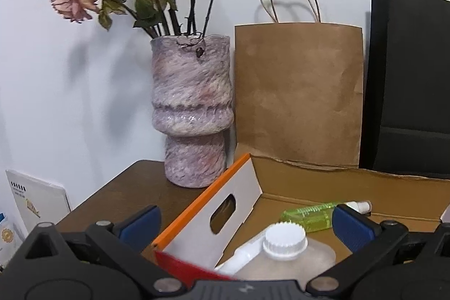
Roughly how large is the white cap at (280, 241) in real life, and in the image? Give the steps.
True size ≈ 3.9 cm
Opposite edges: (263, 241), (307, 241)
Apparent size = 307 − 263 = 44 px
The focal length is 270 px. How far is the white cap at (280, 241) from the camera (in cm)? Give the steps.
Distance = focal length × true size / apparent size = 270 × 3.9 / 44 = 23.9 cm
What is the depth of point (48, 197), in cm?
71.4
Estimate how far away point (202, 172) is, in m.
0.42
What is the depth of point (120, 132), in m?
0.57
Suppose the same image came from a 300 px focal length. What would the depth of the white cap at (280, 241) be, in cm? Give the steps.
Distance = focal length × true size / apparent size = 300 × 3.9 / 44 = 26.6 cm
